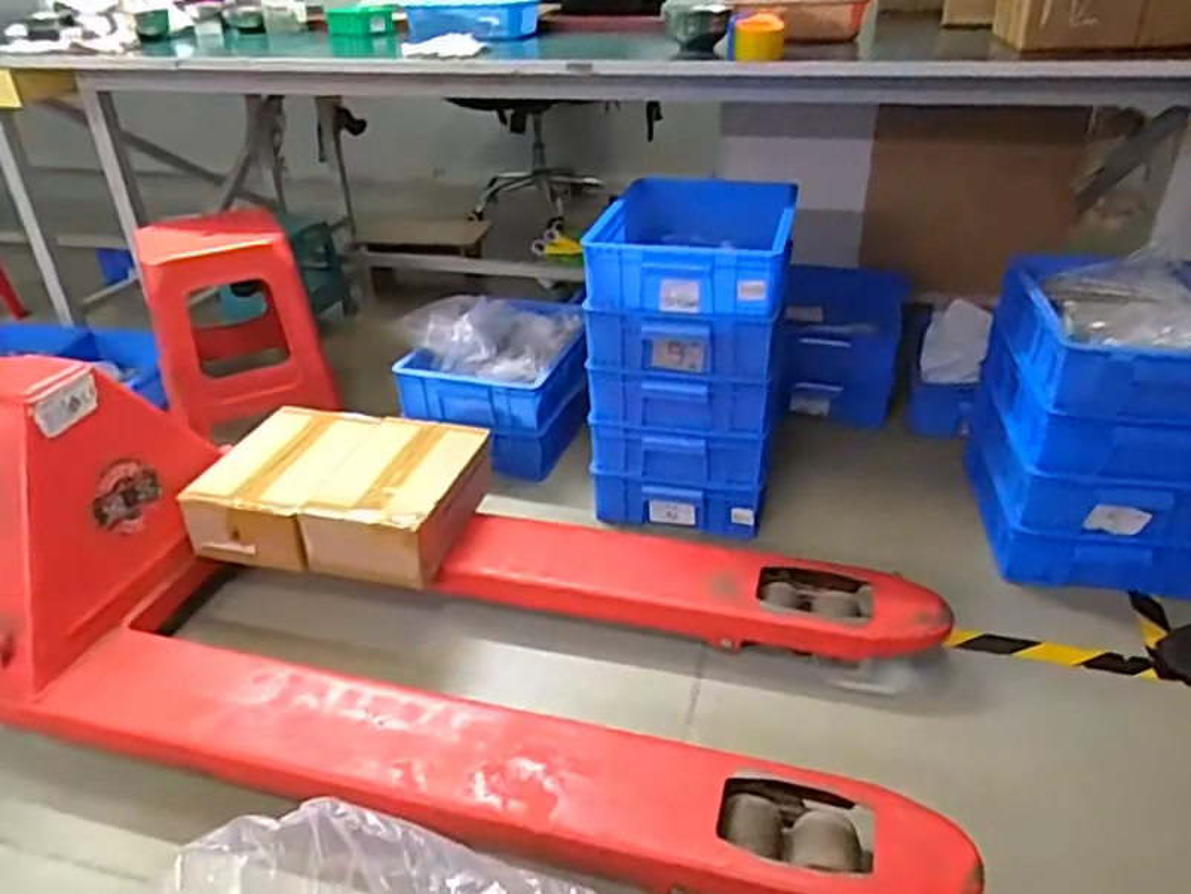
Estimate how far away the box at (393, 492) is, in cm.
136.3
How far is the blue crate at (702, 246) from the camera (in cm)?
142.2
